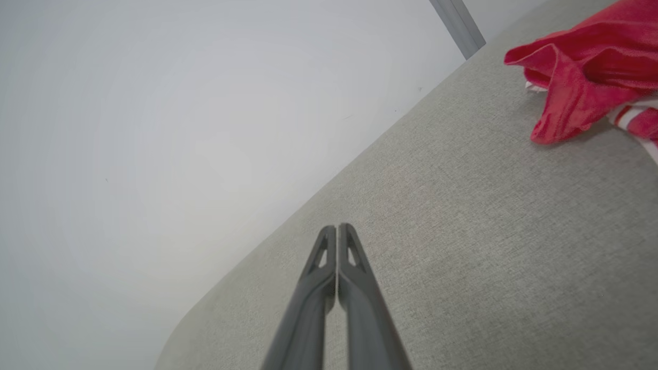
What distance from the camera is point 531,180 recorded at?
0.184m

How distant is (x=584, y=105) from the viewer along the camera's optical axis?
0.482 feet

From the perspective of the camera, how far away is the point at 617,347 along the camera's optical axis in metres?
0.110

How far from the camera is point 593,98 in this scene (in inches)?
5.63

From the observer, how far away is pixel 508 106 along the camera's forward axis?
24.6 centimetres

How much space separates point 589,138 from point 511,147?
0.166 ft

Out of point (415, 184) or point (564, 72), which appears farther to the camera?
point (415, 184)

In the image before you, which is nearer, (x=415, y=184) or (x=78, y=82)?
(x=415, y=184)

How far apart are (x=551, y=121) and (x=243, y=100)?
0.428 m

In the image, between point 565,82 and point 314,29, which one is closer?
point 565,82

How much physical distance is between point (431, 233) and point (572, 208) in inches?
3.67

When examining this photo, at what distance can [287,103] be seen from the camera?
473mm

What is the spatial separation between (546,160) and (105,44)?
0.582 metres

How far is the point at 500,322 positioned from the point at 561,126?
129mm

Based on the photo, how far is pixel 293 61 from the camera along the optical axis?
17.63 inches

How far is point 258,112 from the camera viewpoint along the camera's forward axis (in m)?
0.472

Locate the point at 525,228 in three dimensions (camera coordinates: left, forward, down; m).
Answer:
(-0.128, 0.168, 0.028)

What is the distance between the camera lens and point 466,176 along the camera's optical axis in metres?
0.229

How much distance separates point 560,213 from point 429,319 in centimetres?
10.8

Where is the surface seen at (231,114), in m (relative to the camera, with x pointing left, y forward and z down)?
(0.171, 0.467, -0.124)

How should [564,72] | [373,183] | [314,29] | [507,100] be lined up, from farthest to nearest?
1. [314,29]
2. [373,183]
3. [507,100]
4. [564,72]

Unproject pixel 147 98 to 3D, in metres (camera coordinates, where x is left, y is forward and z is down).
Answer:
(0.304, 0.441, -0.146)

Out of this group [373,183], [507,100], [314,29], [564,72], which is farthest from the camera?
[314,29]
